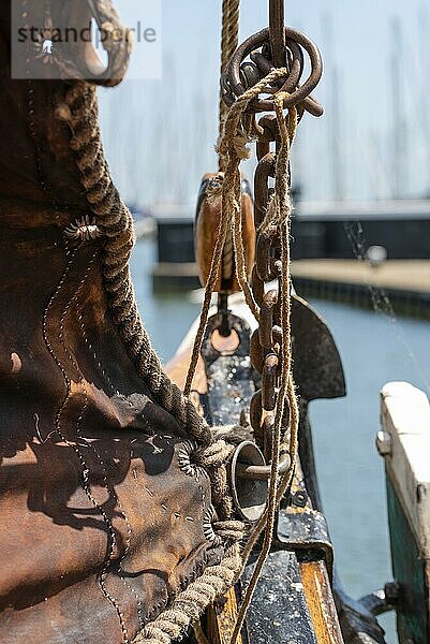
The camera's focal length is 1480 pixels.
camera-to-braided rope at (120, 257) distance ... 1.87 meters
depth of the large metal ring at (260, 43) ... 1.96 meters
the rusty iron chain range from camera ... 2.01 meters
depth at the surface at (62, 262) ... 1.82 meters
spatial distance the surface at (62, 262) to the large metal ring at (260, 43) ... 0.41 meters
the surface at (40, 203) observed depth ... 1.77 meters
